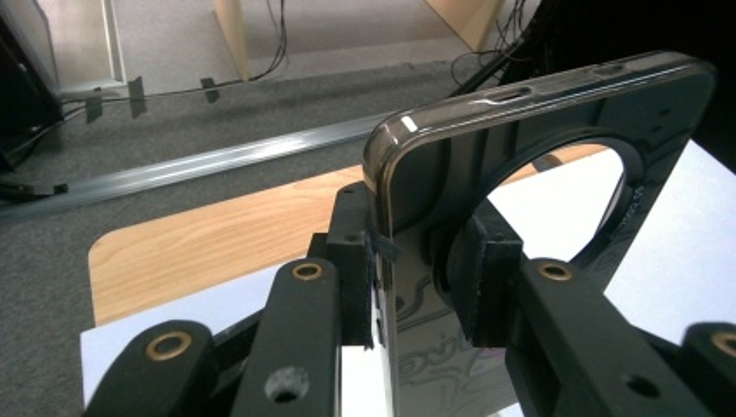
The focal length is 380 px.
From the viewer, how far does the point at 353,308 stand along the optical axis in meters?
0.082

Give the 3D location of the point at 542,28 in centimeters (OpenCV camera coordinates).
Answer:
(66.3, -68.4, 142.1)

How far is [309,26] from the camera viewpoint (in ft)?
6.051

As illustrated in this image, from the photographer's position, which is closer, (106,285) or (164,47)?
(106,285)

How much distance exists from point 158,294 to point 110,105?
1.364 metres

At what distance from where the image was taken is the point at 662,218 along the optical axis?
0.467 m

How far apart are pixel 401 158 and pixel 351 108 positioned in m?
1.525

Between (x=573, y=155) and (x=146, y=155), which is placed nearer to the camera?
(x=573, y=155)

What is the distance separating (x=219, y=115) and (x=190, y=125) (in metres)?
0.114

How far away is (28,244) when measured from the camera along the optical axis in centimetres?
103.6

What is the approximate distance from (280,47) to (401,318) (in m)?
1.794

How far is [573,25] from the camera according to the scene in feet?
4.484

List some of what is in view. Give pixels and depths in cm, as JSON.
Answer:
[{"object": "case", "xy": [521, 112], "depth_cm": 7.8}]

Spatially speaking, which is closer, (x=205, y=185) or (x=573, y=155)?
(x=573, y=155)

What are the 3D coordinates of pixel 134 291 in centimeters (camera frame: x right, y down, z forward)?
(-21.3, 7.5, 34.1)

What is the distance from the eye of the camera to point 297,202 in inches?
16.65

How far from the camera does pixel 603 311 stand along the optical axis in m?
0.063

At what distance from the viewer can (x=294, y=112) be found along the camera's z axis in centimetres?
148.9
